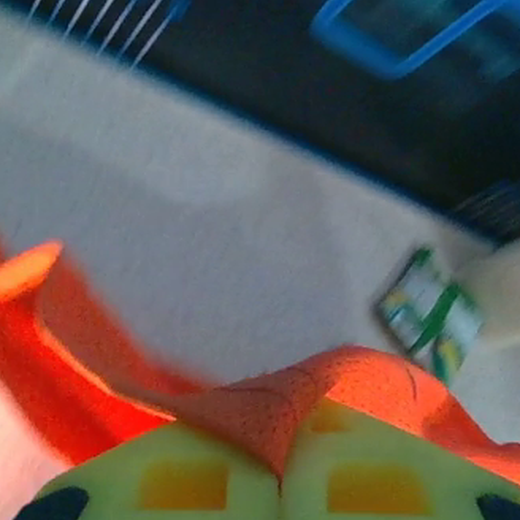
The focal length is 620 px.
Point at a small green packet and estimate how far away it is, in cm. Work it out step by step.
Position in the image: (424, 309)
Edge pixels: (398, 276), (464, 359)
Size in pixels = sqrt((464 - 398)**2 + (359 - 276)**2) = 106 px
Actual size ~ 12.6 cm
Depth = focal length * actual size / size in pixels = 620 * 12.6 / 106 = 73.7 cm
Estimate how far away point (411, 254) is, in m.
0.791
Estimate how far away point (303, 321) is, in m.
0.631
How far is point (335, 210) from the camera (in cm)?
73.8
